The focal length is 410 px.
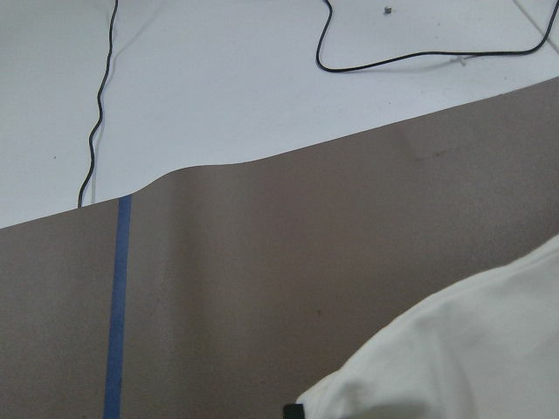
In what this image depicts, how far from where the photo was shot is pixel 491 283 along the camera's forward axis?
0.200 meters

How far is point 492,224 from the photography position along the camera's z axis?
226 mm

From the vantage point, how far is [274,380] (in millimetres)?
209

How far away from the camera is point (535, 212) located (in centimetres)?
22.4

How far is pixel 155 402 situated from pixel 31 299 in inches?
4.75

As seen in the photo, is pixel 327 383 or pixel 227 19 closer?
pixel 327 383

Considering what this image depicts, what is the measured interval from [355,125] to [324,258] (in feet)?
0.741

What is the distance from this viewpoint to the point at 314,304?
0.225 m

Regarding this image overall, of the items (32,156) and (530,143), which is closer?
(530,143)

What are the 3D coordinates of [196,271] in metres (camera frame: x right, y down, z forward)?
(-0.052, 0.037, 0.253)

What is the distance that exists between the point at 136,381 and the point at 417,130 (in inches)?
9.12

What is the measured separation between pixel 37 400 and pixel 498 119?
0.328 meters

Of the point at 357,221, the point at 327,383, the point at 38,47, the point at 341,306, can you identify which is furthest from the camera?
the point at 38,47

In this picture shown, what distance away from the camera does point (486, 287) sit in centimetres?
20.0

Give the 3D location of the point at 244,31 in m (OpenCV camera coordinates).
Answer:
(-0.048, -0.246, 0.553)

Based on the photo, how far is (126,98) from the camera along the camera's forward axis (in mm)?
534

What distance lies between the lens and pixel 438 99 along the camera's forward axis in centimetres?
41.8

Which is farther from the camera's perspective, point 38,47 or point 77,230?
point 38,47

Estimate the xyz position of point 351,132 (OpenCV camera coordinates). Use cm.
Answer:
(7.4, -8.2, 42.0)

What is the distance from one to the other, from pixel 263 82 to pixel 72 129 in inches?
10.09

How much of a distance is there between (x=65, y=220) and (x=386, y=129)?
0.790 feet

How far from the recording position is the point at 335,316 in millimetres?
219

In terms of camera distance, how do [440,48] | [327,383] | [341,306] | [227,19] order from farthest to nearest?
1. [227,19]
2. [440,48]
3. [341,306]
4. [327,383]
